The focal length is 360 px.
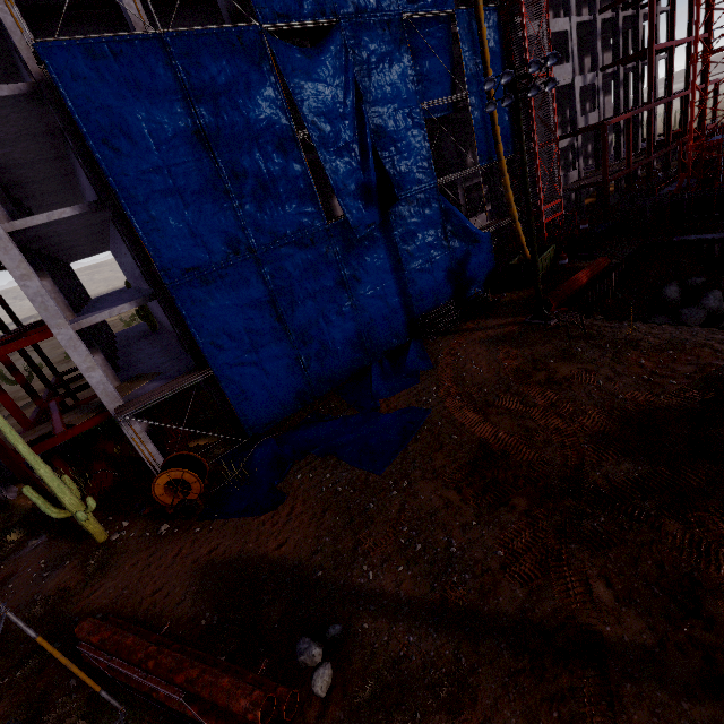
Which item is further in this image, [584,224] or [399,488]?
[584,224]

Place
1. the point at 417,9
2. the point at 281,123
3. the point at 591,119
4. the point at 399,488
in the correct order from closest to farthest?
1. the point at 399,488
2. the point at 281,123
3. the point at 417,9
4. the point at 591,119

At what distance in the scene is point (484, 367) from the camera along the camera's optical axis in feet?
56.1

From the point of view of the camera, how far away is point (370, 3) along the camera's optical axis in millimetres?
17172

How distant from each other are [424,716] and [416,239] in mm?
20222

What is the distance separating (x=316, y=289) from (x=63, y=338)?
1068 centimetres

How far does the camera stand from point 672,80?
31.3 metres

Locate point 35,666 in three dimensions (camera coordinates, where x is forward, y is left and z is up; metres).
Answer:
(10.20, 9.20, -8.59)

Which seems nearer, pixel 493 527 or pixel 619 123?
pixel 493 527

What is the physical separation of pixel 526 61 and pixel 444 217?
11.0 m

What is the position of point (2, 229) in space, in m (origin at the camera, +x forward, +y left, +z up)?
(13.00, 12.90, 4.77)

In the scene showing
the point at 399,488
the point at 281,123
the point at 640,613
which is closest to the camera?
the point at 640,613

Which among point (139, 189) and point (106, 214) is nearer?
point (139, 189)

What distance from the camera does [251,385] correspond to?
17.3m

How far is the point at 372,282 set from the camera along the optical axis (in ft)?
66.0

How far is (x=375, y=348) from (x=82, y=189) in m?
22.9

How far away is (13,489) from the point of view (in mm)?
19859

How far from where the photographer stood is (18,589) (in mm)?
13391

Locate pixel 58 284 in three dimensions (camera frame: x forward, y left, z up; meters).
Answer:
(20.11, 16.87, 4.30)

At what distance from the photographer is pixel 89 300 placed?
30875 mm

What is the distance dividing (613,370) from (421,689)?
12557 mm

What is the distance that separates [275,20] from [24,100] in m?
10.1

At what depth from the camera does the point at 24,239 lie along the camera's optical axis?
15.6 meters
